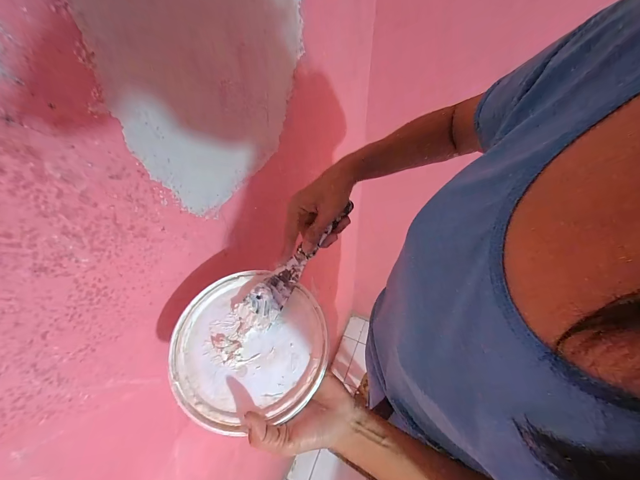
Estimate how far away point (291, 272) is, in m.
0.35
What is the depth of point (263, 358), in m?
0.31
